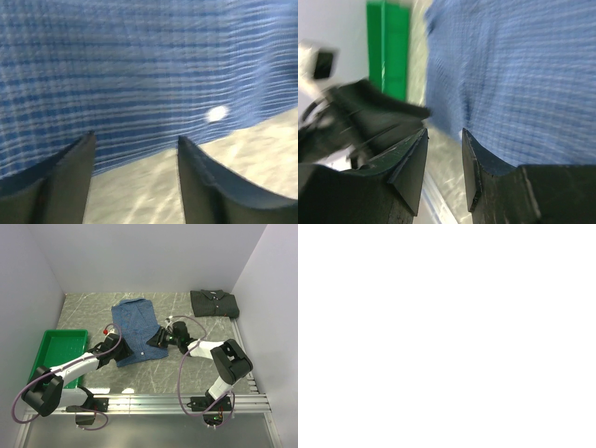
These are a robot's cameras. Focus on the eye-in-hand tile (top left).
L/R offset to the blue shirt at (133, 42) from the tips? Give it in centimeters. left by 0.3 centimetres
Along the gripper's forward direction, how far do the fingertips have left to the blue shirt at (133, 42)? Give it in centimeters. 6.8 centimetres
